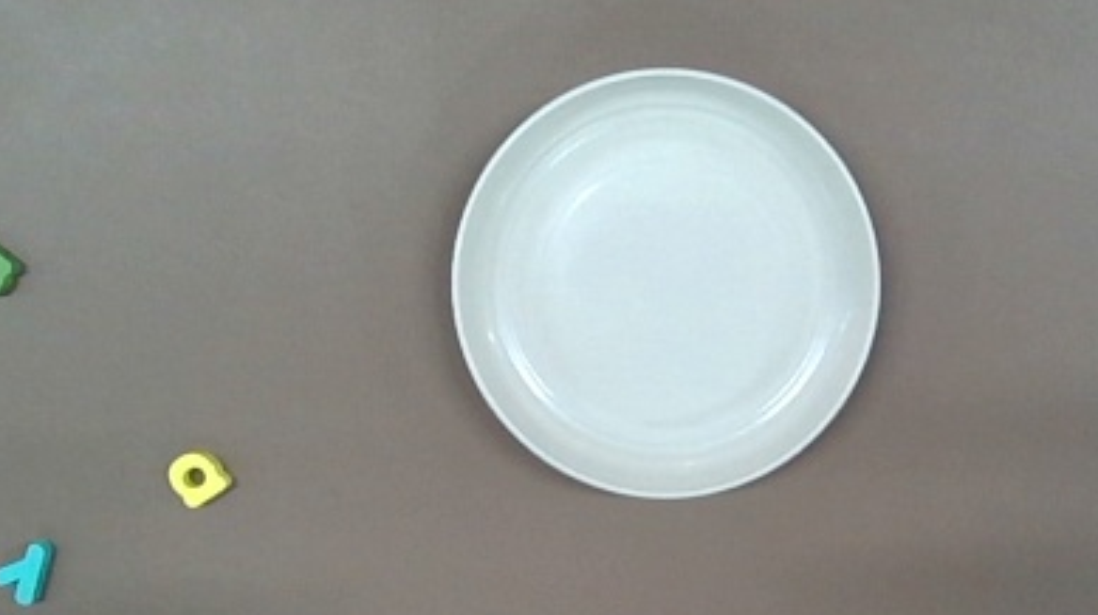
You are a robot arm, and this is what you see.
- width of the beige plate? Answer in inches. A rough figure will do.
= 8
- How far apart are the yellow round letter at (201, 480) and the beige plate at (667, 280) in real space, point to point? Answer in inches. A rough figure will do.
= 10
